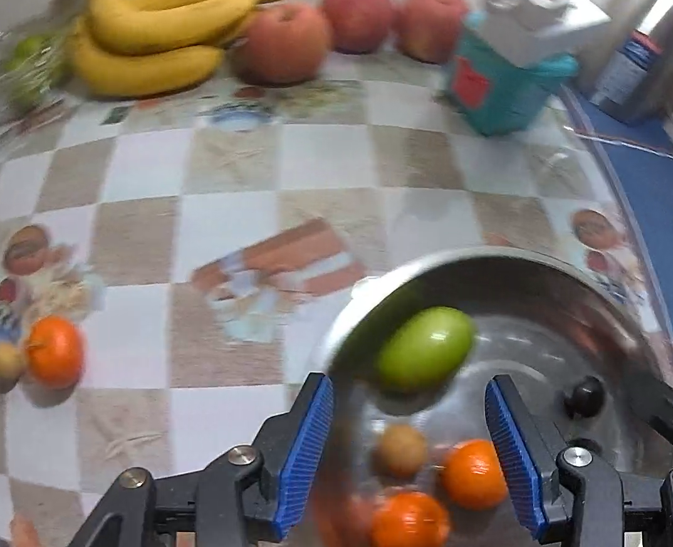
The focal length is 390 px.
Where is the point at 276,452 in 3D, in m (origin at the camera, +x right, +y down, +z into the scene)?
(-0.015, 0.041, 0.082)

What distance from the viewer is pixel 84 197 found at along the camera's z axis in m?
0.23

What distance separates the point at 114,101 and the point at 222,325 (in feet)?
0.77

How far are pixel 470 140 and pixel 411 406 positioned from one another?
214 mm

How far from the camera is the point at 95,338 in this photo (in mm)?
199

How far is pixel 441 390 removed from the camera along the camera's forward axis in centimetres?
20.3

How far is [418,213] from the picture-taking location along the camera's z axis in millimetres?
249

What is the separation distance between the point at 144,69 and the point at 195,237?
0.17 m

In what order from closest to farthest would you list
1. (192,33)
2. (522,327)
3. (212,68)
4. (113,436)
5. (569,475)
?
1. (569,475)
2. (113,436)
3. (522,327)
4. (192,33)
5. (212,68)

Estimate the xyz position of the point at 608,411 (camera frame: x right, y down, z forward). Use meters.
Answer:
(0.177, 0.093, 0.197)

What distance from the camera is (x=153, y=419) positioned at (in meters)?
0.18

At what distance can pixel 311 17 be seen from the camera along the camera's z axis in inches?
10.01

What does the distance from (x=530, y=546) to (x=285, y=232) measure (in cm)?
24.4

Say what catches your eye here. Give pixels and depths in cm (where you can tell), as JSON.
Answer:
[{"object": "green fruit", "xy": [427, 357], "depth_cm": 17.8}, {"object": "steel bowl", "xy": [462, 257], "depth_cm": 20.2}, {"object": "small brown fruit", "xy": [399, 451], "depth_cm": 16.8}, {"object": "small tan fruit", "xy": [7, 360]}]

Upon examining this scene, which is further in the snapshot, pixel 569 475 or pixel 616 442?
pixel 616 442

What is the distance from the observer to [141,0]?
24.9 cm

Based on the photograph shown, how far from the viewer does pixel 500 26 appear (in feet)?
0.66

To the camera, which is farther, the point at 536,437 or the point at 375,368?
the point at 375,368
